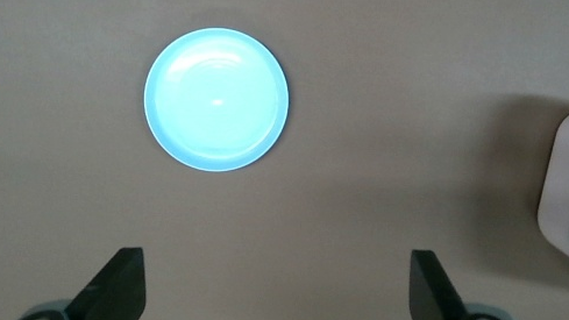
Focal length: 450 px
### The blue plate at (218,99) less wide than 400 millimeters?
Yes.

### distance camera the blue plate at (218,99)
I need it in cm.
59.2

